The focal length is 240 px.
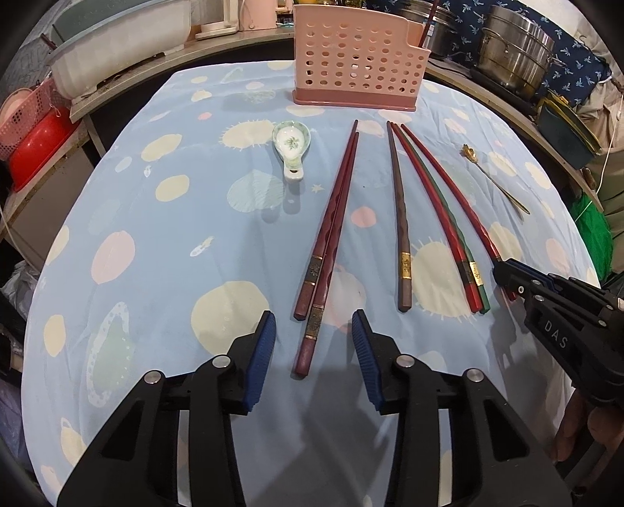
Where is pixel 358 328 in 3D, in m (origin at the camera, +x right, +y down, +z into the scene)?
(0.022, 0.037, 0.112)

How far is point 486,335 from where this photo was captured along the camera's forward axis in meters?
0.13

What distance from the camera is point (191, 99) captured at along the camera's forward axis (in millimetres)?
284

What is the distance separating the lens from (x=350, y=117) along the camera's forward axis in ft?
0.85

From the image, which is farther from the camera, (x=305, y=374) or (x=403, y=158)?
(x=403, y=158)

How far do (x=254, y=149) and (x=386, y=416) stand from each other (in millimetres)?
239

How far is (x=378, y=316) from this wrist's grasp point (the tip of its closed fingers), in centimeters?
4.0

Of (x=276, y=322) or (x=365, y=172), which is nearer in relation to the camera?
(x=276, y=322)

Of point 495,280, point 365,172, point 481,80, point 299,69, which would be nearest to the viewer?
point 495,280

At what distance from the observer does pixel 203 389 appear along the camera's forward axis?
0.201 ft

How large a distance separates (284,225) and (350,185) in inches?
2.65

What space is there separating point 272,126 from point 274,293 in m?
0.20

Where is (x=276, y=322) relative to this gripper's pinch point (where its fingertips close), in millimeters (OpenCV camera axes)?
(-20, 4, -2)

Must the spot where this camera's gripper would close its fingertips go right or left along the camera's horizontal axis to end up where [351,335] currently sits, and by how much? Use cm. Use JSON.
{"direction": "right", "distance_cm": 2.2}

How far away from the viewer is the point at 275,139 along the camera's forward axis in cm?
21.1

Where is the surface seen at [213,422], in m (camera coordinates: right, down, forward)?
(-0.027, 0.046, 0.049)

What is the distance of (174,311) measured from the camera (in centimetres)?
12.5

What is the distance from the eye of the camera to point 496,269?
0.497 ft

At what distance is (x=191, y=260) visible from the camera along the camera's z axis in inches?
5.76

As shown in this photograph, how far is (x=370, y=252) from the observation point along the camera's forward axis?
159mm

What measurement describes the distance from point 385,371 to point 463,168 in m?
0.25

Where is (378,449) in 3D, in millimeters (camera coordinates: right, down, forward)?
(35, 103, 91)

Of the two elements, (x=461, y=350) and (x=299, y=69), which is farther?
(x=299, y=69)

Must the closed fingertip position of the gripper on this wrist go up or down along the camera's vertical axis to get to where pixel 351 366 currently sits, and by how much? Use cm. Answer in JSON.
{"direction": "down", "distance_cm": 2.6}

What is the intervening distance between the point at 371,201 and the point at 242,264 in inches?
4.30

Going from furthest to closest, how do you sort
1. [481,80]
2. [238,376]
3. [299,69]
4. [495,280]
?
[481,80] > [299,69] > [495,280] > [238,376]

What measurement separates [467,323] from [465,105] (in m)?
0.46
